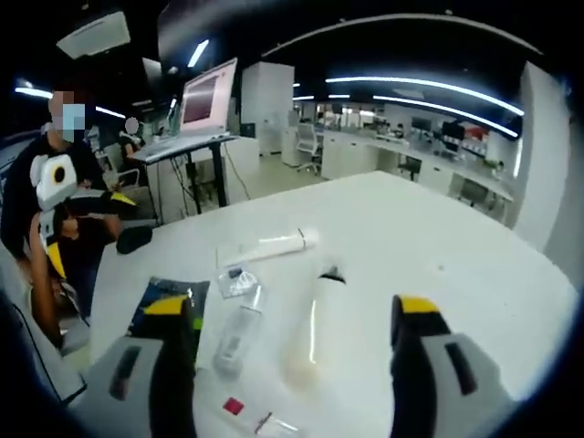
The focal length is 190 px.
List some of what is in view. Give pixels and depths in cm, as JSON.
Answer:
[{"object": "pump bottle", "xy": [315, 328], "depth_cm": 19.9}]

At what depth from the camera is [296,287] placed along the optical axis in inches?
10.65

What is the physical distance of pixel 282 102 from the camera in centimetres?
413.8

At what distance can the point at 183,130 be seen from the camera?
24.20 inches

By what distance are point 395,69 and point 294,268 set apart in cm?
483.5

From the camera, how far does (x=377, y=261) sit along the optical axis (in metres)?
0.320

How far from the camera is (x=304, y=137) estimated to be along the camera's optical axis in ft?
10.742

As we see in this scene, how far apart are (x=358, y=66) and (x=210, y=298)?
5.087 m

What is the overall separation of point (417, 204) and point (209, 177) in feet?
6.500

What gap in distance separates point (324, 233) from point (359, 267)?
11.7 cm

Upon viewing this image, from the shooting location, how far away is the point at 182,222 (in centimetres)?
42.1

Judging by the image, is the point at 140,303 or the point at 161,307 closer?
the point at 161,307

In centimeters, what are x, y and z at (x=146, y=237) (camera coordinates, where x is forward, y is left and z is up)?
(33.9, 32.5, -4.6)

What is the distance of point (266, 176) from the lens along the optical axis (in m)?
3.215

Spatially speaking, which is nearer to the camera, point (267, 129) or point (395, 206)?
point (395, 206)

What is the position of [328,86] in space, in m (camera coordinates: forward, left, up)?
(4.337, -1.020, 3.630)

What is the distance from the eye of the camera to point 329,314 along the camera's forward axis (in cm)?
20.2
